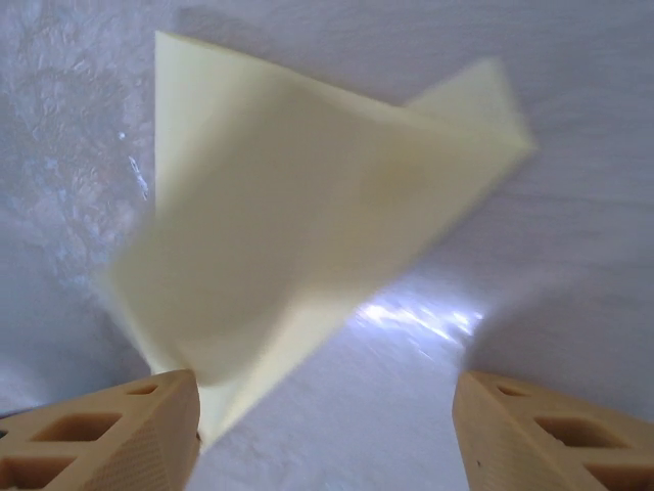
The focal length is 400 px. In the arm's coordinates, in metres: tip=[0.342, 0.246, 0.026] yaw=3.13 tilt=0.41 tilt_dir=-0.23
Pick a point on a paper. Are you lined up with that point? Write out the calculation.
Paper: pixel (302, 188)
Spot straight below the gripper: (350, 350)
Gap right in the image ≈ -0.012 m
Gap up in the image ≈ 0.044 m
Image right, in the arm's axes = (cos(yaw), sin(yaw)) = (cos(3.13), sin(3.13)) = (-1.000, 0.012)
Image up, in the arm's axes = (-sin(yaw), cos(yaw)) = (-0.012, -1.000)
Move = gap right * image right + gap up * image up = -0.012 * (-1.000, 0.012) + 0.044 * (-0.012, -1.000) = (0.011, -0.044) m
Target = tip + move = (0.342, 0.246) + (0.011, -0.044) = (0.353, 0.202) m
Distance to move = sqrt(0.011^2 + (-0.044)^2) = 0.045 m
Lined up (within 0.02 m)? 0.045 >= 0.02, so no
